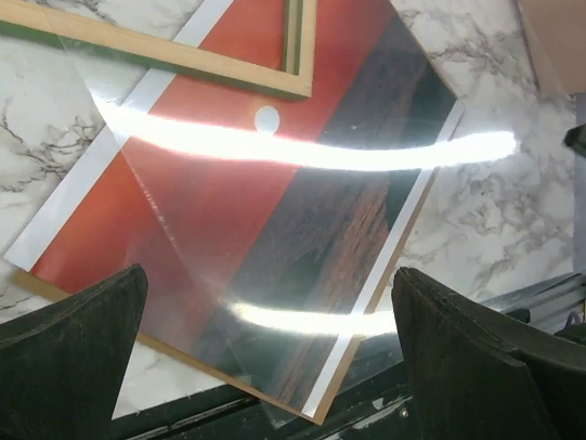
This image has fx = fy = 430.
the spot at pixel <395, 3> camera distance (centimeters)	46
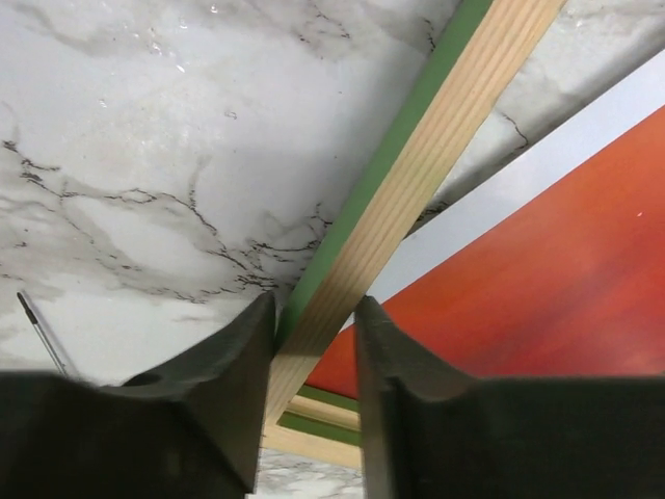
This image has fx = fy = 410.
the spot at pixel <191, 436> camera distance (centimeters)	7
